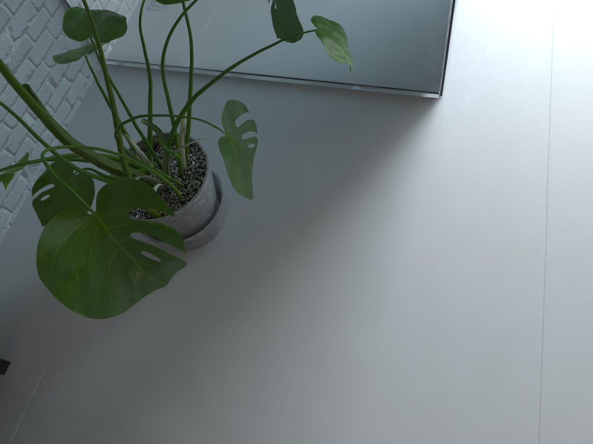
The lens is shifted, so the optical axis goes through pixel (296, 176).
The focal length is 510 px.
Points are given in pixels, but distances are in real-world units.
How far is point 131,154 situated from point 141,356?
629 mm

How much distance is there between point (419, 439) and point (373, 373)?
7.5 inches

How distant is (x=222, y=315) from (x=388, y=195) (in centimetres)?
64

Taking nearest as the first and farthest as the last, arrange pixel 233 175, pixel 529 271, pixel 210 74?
pixel 233 175 → pixel 529 271 → pixel 210 74

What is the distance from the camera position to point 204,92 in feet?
6.59

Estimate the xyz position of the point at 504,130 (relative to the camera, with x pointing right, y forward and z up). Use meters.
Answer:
(0.70, 1.71, 0.15)

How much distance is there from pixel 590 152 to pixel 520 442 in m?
0.90

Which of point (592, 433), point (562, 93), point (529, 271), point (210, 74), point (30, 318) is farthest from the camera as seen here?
point (210, 74)

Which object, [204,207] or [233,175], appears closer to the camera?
[233,175]

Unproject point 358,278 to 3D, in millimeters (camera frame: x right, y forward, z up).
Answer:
(185, 1531, -307)

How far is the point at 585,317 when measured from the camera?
138cm

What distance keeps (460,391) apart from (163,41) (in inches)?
61.3

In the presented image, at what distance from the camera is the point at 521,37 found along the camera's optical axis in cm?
190

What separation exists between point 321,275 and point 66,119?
1.21 meters

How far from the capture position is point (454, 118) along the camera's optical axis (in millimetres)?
1767

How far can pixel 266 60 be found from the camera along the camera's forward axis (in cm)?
190

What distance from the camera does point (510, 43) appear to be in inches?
74.7

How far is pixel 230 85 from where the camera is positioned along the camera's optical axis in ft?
6.59

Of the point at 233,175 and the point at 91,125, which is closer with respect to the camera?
the point at 233,175

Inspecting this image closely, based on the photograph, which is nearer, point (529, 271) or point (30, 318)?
point (529, 271)

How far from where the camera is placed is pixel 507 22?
6.40ft

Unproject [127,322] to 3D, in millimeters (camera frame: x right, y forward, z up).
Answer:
(-519, 1574, -451)

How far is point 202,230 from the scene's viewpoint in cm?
157
